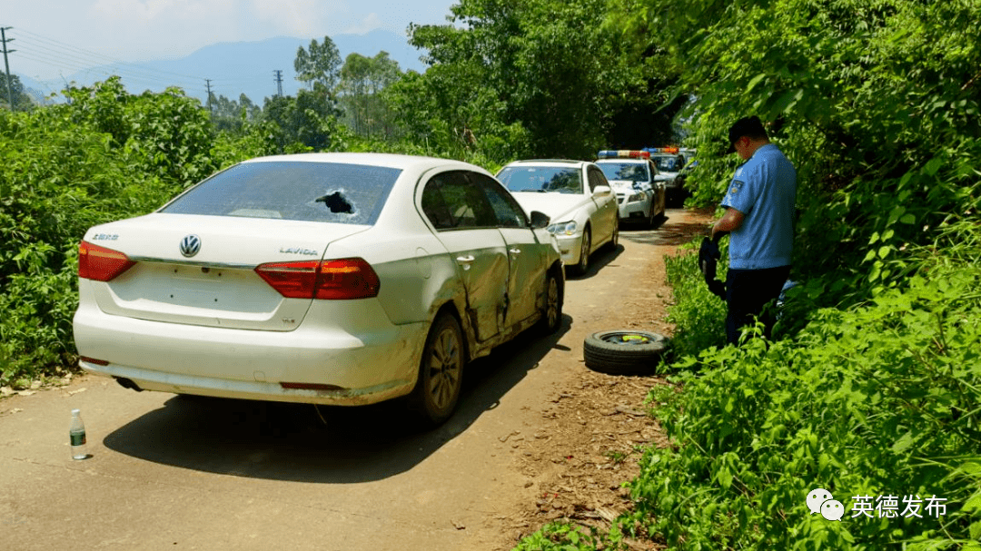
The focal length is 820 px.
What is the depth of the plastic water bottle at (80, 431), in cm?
502.0
